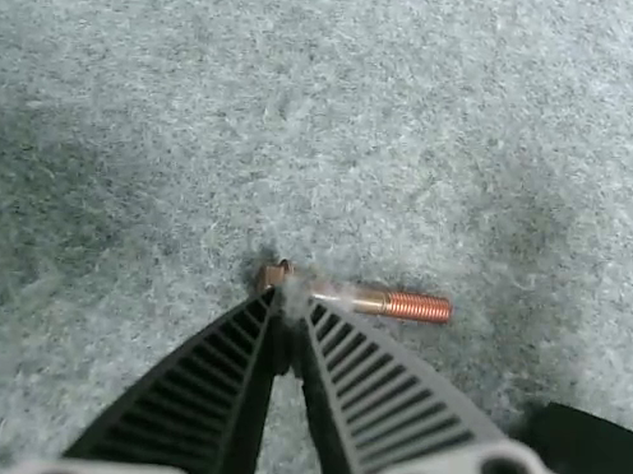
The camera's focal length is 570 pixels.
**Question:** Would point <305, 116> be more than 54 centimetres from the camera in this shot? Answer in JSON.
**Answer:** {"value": false}

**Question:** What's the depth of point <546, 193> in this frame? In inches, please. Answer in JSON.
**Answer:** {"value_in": 10.0}

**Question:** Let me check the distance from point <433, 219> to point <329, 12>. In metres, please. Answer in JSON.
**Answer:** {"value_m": 0.106}

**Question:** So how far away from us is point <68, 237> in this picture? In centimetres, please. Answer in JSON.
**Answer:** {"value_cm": 19.2}

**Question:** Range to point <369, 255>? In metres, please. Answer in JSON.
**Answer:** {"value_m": 0.220}

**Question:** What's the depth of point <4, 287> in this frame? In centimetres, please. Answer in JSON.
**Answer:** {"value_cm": 18.2}

